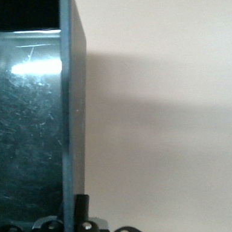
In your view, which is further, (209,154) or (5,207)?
(209,154)

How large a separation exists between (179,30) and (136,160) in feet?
0.529

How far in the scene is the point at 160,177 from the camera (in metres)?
0.306

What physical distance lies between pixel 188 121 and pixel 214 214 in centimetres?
13.8

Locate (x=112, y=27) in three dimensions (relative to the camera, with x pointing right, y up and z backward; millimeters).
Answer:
(-4, 99, -266)

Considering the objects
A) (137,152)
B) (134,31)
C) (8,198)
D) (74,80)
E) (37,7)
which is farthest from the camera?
(137,152)

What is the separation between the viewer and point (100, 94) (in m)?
0.279

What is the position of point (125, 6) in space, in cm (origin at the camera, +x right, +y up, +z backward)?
(1.0, 12.1, -26.3)

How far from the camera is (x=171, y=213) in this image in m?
0.318

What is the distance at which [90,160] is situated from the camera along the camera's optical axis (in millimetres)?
293

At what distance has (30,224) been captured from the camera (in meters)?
0.229

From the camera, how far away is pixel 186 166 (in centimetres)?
30.7

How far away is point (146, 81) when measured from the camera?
0.282 metres

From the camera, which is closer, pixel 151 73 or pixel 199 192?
pixel 151 73

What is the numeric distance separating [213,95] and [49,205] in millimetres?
226

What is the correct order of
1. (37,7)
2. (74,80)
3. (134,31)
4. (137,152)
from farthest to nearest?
(137,152) > (134,31) > (37,7) > (74,80)

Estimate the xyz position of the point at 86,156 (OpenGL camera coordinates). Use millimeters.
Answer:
(-37, -52, -292)

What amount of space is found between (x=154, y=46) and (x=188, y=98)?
75 millimetres

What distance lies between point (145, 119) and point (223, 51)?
11.8 cm

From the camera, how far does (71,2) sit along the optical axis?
88 mm

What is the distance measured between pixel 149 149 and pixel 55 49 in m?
0.167

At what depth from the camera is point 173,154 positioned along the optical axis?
0.302 meters

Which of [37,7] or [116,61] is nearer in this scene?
[37,7]
